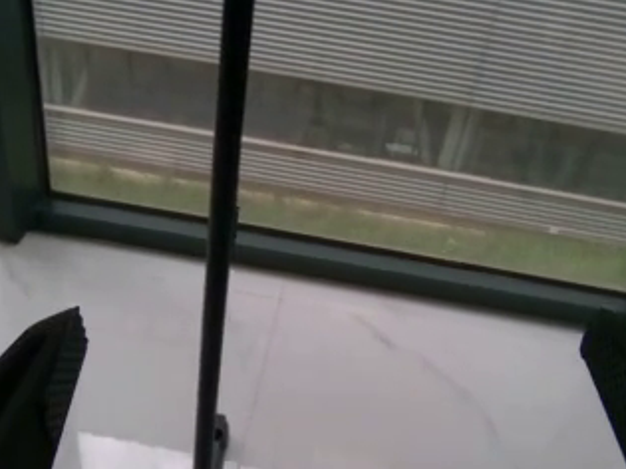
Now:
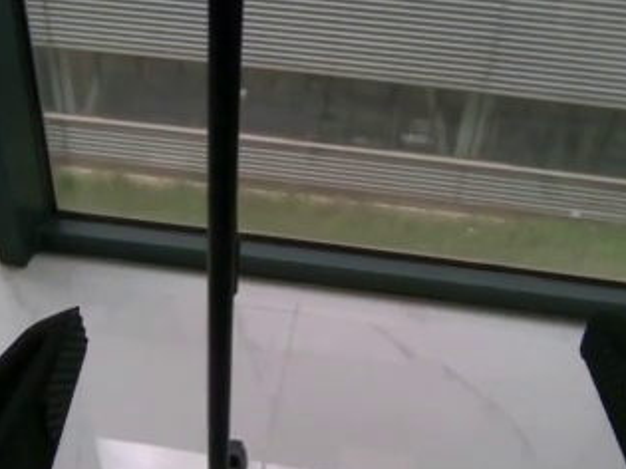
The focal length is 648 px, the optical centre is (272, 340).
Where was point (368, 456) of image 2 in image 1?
[347, 436]
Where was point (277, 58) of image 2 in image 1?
[269, 61]
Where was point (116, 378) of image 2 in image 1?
[105, 354]
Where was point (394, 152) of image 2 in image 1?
[379, 160]
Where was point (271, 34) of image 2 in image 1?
[264, 37]
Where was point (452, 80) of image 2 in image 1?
[439, 87]
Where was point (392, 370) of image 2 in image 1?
[371, 359]
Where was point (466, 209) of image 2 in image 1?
[446, 212]
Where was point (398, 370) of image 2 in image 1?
[377, 360]
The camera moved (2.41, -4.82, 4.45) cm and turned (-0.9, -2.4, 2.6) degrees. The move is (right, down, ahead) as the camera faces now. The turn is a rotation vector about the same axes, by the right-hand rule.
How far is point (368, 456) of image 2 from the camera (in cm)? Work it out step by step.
Same point in image 1: (347, 436)
Lens distortion: small
With the camera's turn undone = (347, 436) rotated by (0.9, 2.4, -2.6) degrees = (379, 422)
Disparity in y = 422 - 456 = -34 px
Pixels from centre = 422 - 340 = 82 px
Depth = (focal length * move down - pixels from centre * move ahead) / disparity = (648 * (-4.82) - 82 * 4.45) / (-34) = (-3123.36 - 364.9) / (-34) = -3488.26 / (-34) = 102.6 cm
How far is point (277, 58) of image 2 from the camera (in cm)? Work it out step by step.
Same point in image 1: (269, 61)
Lens distortion: small
With the camera's turn undone = (269, 61) rotated by (0.9, 2.4, -2.6) degrees = (283, 49)
Disparity in y = 49 - 58 = -9 px, too small to triangulate
Estimated depth ~ 122.8 cm
